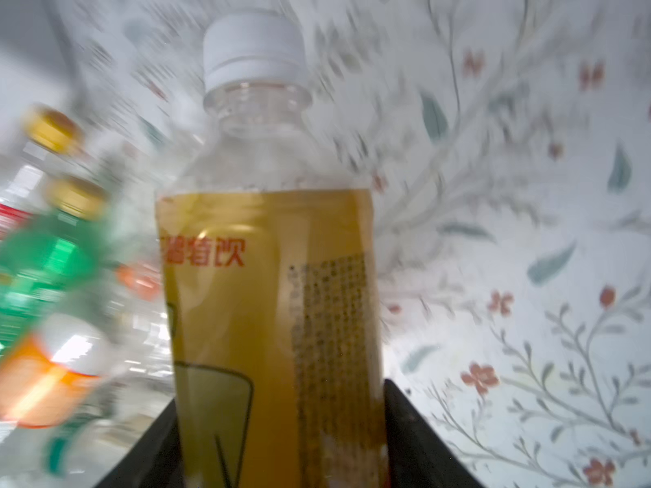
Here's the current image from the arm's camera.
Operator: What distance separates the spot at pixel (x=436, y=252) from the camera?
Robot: 18.9 cm.
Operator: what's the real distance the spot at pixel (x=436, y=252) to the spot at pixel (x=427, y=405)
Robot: 9.6 cm.
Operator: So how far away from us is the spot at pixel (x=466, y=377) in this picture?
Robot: 19.1 cm.
